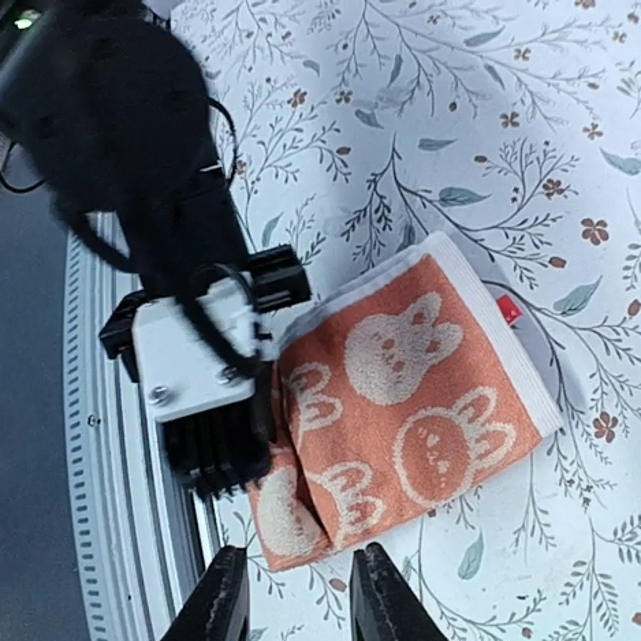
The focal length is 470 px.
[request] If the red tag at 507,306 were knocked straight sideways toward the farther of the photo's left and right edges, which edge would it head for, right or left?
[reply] Left.
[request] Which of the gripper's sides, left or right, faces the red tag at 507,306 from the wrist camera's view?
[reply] Right.
